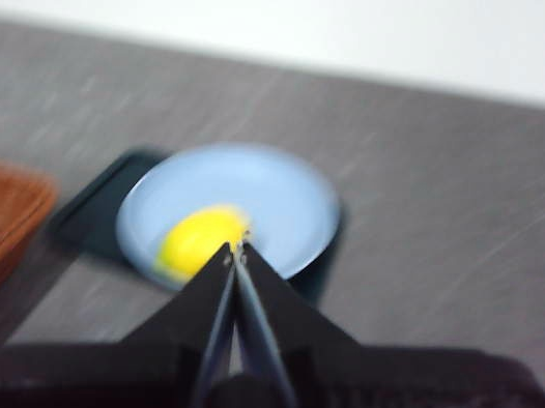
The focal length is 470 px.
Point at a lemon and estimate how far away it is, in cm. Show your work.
Position in the image: (198, 239)
Edge pixels: (159, 268), (239, 212)
Size in the image = √((239 − 159)² + (268 − 212)²) = 98 px
Real size ≈ 8.2 cm
Depth = focal length × real size / size in the image = 470 × 8.2 / 98 = 39.3 cm
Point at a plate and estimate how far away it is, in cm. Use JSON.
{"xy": [281, 197], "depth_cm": 48.8}
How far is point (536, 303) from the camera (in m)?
0.40
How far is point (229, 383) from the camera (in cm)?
8.7
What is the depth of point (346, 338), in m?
0.08
